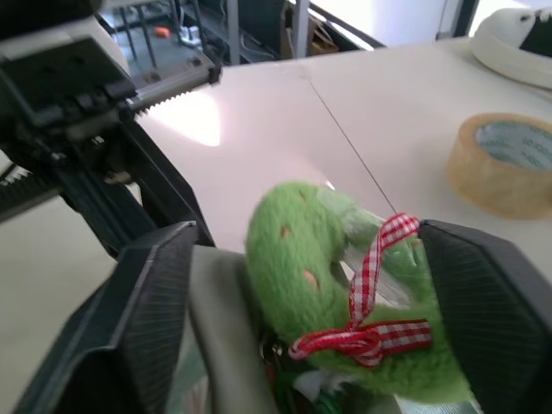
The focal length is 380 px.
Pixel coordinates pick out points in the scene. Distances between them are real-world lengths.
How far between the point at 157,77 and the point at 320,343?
11.5 cm

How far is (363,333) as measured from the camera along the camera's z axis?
0.293 feet

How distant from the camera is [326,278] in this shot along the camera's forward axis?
3.95 inches

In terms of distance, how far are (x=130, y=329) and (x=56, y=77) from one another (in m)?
0.10

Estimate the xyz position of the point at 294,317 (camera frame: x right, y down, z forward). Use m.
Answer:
(0.005, 0.028, 0.096)

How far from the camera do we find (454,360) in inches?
3.31

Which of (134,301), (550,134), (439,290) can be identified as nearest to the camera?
(134,301)

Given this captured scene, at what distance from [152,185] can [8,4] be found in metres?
0.07

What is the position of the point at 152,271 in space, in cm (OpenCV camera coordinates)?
(-2.3, 1.2, 7.0)

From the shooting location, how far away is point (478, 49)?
560 millimetres

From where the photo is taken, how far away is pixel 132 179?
0.15 m

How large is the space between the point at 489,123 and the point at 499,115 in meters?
0.02

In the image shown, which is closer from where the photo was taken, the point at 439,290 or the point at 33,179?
the point at 439,290

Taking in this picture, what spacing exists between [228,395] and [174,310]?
0.097 feet

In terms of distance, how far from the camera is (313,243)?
0.11 metres

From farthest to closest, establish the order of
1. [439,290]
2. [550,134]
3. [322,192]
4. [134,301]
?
[550,134], [322,192], [439,290], [134,301]

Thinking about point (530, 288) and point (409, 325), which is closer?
point (530, 288)

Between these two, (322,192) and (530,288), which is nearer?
(530,288)

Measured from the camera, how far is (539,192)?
33.4cm

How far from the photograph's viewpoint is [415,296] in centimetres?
10.0

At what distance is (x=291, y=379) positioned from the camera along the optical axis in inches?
3.98

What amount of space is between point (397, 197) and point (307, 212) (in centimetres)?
28.1

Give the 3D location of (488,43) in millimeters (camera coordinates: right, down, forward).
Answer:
(299, -230, 543)
